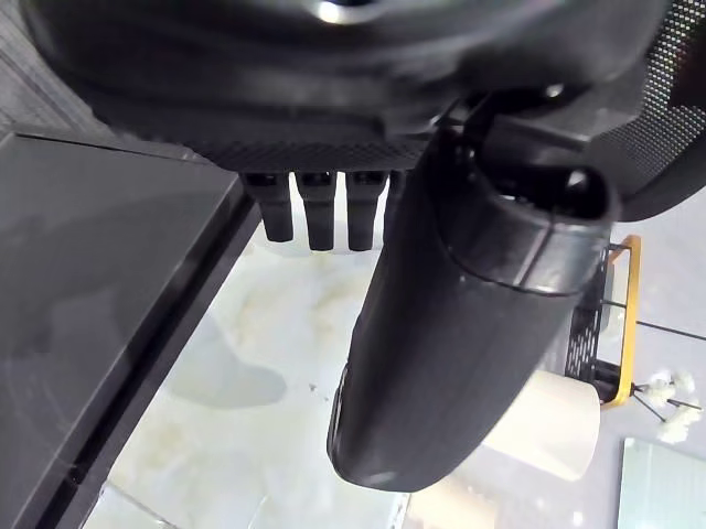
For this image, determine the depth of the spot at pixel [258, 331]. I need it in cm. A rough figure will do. 20
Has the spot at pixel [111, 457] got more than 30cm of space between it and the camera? no
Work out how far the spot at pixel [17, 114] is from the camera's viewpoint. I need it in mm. 544
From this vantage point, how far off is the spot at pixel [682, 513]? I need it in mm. 486
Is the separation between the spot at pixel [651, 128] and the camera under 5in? no
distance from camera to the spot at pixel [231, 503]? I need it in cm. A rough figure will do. 16
